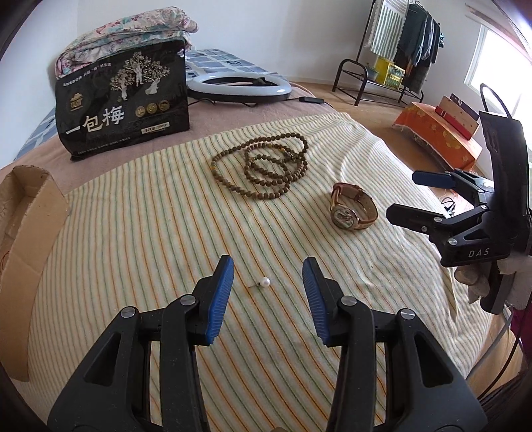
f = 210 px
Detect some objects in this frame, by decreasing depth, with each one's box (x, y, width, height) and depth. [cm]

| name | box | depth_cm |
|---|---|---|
| yellow box | [375, 56, 30, 33] | 144.4 |
| white ring light | [187, 71, 105, 31] | 35.3 |
| brown bead necklace | [211, 133, 98, 67] | 26.7 |
| brown leather watch | [330, 183, 48, 47] | 23.3 |
| white pearl earring | [248, 277, 23, 11] | 16.2 |

